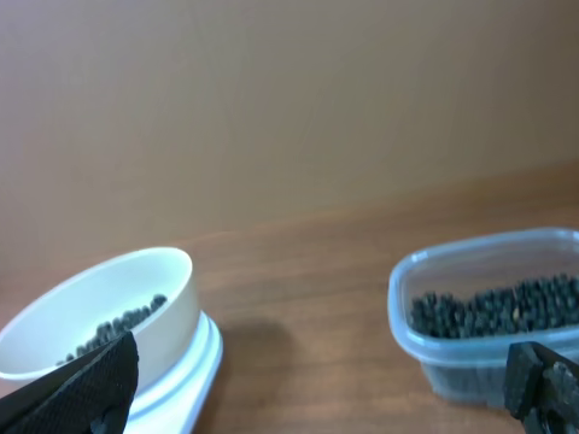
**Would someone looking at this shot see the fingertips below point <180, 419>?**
No.

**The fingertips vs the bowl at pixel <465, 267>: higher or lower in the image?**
Lower.

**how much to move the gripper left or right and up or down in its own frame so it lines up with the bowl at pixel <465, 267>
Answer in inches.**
Right: 4.4in, down: 4.0in.

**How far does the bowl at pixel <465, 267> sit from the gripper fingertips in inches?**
10.1in.

